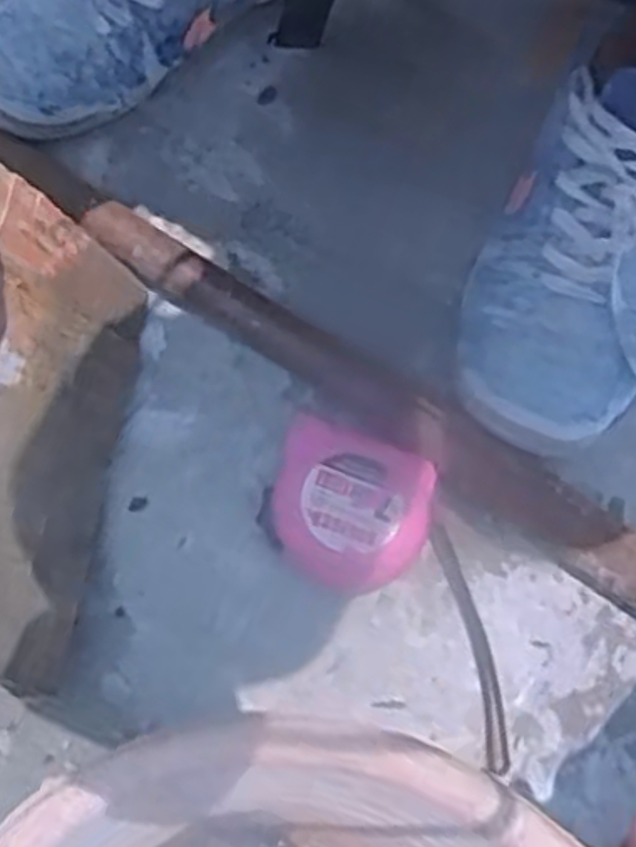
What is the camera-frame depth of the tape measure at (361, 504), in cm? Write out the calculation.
Edges: (273, 482), (426, 541)
Real span across the view ≈ 8.3 cm
Span in the image = √((426 − 273)² + (541 − 482)²) = 164 px
Focal length ≈ 1020 px
Distance from the camera = focal length × real span / span in the image = 1020 × 8.3 / 164 = 51.6 cm
